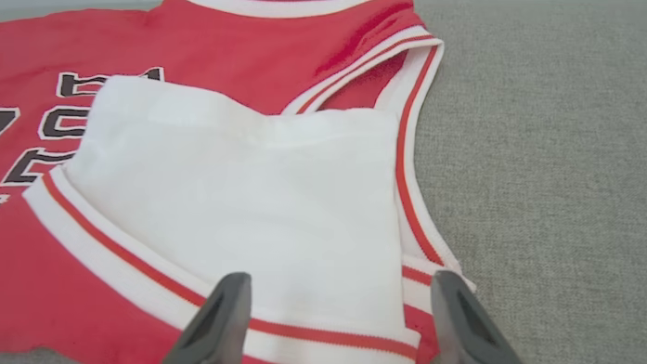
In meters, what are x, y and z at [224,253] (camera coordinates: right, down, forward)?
(-0.034, 0.024, 0.156)

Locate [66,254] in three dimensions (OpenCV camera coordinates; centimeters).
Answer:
(-8.7, 2.5, 15.8)

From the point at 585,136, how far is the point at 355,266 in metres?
0.12

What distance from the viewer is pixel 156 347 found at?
5.33 inches

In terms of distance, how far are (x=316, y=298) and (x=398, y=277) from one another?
2.7 cm

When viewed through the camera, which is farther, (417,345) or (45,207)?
(45,207)

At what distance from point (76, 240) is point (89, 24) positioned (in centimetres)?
20.2

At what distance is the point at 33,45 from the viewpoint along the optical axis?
29.6 cm

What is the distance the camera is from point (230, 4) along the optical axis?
291 millimetres

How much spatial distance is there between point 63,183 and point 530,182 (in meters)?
0.18

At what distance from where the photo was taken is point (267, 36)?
26.7 cm

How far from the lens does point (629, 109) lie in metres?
0.20

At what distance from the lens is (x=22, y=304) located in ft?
0.50

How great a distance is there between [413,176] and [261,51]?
12.6cm

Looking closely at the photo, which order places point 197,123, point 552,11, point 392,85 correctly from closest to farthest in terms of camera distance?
point 197,123 < point 392,85 < point 552,11

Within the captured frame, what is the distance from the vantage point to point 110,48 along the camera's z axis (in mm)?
284

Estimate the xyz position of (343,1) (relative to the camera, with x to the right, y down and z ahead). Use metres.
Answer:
(0.012, -0.103, 0.275)

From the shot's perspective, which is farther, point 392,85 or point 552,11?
point 552,11

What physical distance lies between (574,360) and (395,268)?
6.0 cm

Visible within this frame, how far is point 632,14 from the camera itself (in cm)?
27.3

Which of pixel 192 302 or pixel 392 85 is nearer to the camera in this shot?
pixel 192 302

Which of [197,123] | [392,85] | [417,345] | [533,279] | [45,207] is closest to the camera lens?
[417,345]

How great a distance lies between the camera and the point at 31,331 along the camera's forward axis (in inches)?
5.84
